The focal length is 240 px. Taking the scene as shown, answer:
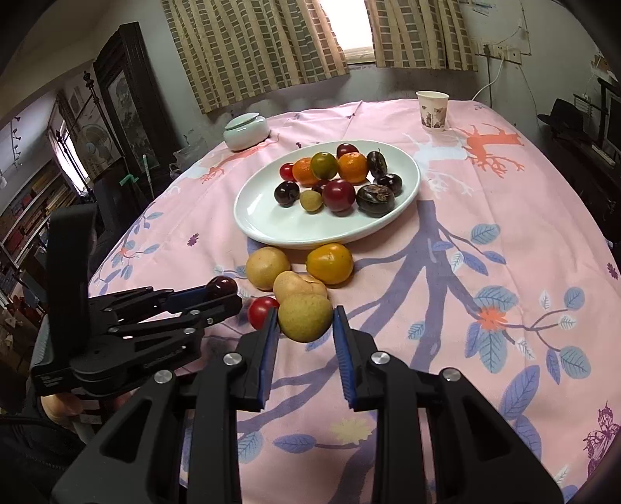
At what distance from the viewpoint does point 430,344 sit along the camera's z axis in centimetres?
15.5

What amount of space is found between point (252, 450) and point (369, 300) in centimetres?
15.4

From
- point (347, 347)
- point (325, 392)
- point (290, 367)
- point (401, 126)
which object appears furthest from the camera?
point (401, 126)

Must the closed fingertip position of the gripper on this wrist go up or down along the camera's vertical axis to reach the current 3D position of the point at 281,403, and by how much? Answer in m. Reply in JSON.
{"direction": "down", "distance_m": 0.073}

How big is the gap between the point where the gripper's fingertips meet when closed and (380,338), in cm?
7.8

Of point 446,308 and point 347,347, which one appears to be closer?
point 347,347

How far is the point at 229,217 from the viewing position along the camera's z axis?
37.0cm

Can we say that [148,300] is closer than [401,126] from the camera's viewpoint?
Yes

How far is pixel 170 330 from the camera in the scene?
12.8cm

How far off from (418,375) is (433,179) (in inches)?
11.87

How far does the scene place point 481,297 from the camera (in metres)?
0.163

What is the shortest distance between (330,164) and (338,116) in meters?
0.401

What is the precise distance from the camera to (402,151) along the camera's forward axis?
1.008 feet

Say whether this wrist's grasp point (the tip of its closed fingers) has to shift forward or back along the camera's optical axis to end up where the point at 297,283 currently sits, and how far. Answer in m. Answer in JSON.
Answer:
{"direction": "forward", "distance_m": 0.064}

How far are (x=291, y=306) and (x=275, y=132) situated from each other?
654mm

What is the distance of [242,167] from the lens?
511 mm

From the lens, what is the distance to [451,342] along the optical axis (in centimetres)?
14.9

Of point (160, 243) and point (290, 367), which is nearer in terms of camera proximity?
point (290, 367)

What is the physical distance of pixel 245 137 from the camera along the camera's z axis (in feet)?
1.953

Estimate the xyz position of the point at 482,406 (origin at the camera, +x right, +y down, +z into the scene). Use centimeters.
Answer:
(5.1, 4.4, 4.4)

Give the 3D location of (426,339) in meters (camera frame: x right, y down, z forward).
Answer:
(0.092, 0.066, 0.160)

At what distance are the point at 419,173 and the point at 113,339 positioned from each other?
334 mm

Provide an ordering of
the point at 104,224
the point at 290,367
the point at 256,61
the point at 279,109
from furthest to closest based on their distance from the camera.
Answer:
the point at 104,224, the point at 279,109, the point at 256,61, the point at 290,367

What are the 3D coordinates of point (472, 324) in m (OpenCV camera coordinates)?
(0.131, 0.056, 0.151)

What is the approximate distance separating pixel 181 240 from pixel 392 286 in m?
0.334

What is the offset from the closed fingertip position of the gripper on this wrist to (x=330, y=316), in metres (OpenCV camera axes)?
(0.010, -0.006, -0.016)

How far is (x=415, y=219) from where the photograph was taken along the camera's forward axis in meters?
0.252
